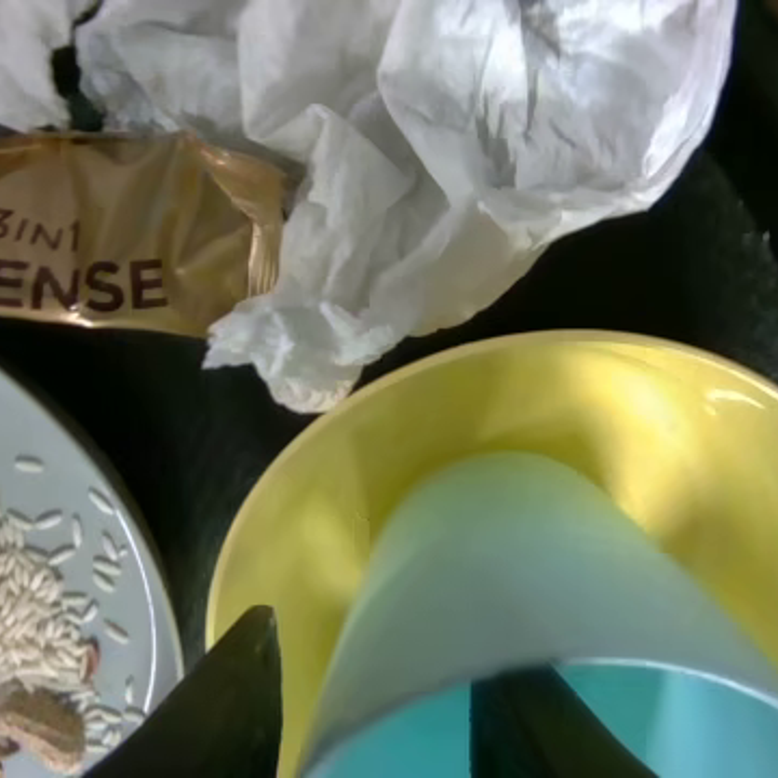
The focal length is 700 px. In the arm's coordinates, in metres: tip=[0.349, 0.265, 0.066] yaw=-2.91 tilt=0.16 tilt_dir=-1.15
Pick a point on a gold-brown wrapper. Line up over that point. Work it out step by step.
Gold-brown wrapper: pixel (3, 247)
Going straight down, the gripper lands at: (370, 506)
Offset right in the image ≈ -0.065 m
Offset up in the image ≈ 0.050 m
Image right, in the arm's axes = (cos(yaw), sin(yaw)) = (cos(-2.91), sin(-2.91)) = (-0.973, -0.230)
Image up, in the arm's axes = (-sin(yaw), cos(yaw)) = (0.230, -0.973)
Move = offset right × image right + offset up × image up = -0.065 × (-0.973, -0.230) + 0.050 × (0.230, -0.973) = (0.075, -0.034) m
New position = tip + move = (0.349, 0.265) + (0.075, -0.034) = (0.424, 0.231) m
Distance to move = √(0.075² + (-0.034)²) = 0.082 m
Already lined up (within 0.02 m)? 0.082 ≥ 0.02, so no
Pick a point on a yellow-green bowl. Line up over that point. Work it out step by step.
Yellow-green bowl: pixel (586, 433)
Going straight down, the gripper lands at: (370, 506)
Offset right in the image ≈ 0.044 m
Offset up in the image ≈ 0.011 m
Image right, in the arm's axes = (cos(yaw), sin(yaw)) = (cos(-2.91), sin(-2.91)) = (-0.973, -0.230)
Image up, in the arm's axes = (-sin(yaw), cos(yaw)) = (0.230, -0.973)
Move = offset right × image right + offset up × image up = 0.044 × (-0.973, -0.230) + 0.011 × (0.230, -0.973) = (-0.040, -0.021) m
New position = tip + move = (0.349, 0.265) + (-0.040, -0.021) = (0.309, 0.244) m
Distance to move = √((-0.040)² + (-0.021)²) = 0.045 m
Already lined up (within 0.02 m)? 0.045 ≥ 0.02, so no
